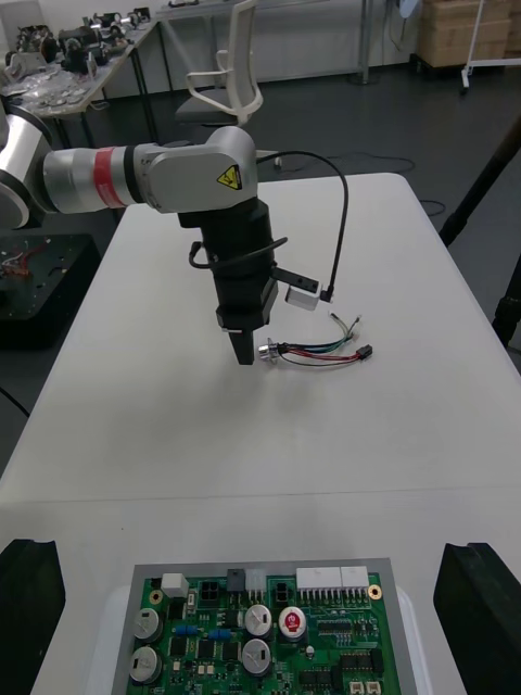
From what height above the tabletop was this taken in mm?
It's 475 mm up.

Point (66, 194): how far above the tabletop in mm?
Its height is 296 mm.

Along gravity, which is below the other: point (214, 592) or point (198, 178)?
It's point (214, 592).

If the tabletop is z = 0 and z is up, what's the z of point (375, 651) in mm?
Its height is 141 mm.

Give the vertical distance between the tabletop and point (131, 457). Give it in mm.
Its height is 0 mm.

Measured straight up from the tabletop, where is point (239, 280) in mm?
It's 180 mm up.

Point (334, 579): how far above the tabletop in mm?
It's 149 mm up.

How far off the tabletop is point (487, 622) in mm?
It's 381 mm up.

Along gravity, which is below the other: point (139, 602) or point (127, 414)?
It's point (127, 414).

